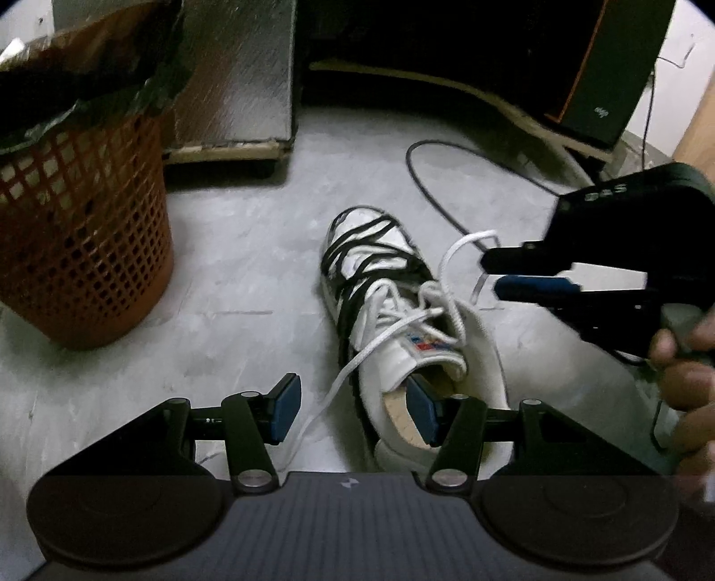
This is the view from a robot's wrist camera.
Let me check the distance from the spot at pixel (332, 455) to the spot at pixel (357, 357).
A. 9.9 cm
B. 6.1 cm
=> A
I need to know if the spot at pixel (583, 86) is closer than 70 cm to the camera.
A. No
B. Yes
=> B
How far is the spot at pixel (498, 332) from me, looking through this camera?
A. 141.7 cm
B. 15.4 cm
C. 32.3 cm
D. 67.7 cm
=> C
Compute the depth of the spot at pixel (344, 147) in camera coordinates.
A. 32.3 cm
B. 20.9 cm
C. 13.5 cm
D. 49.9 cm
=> D
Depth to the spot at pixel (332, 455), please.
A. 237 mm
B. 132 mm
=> A
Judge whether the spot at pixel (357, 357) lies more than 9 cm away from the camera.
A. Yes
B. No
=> A
